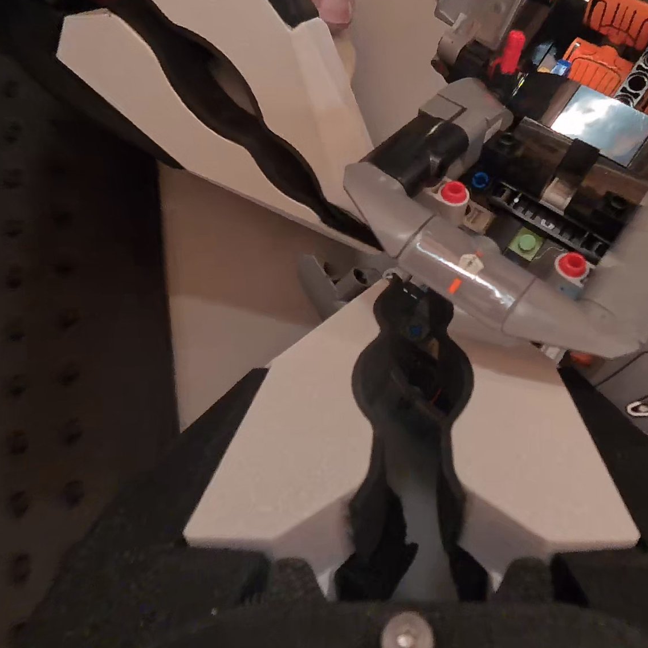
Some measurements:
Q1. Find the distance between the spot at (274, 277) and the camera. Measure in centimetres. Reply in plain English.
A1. Relative to the camera, the spot at (274, 277) sits at a depth of 19.4 cm.

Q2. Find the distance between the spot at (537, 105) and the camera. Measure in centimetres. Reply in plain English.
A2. Relative to the camera, the spot at (537, 105) sits at a depth of 12.0 cm.

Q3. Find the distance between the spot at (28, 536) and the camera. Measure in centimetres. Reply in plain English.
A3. Relative to the camera, the spot at (28, 536) sits at a depth of 18.6 cm.

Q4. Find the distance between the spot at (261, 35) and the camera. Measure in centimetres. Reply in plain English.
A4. Relative to the camera, the spot at (261, 35) sits at a depth of 11.4 cm.

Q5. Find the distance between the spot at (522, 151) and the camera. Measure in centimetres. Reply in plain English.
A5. Relative to the camera, the spot at (522, 151) sits at a depth of 11.4 cm.

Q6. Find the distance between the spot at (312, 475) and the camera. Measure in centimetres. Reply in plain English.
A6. Relative to the camera, the spot at (312, 475) sits at a depth of 7.4 cm.

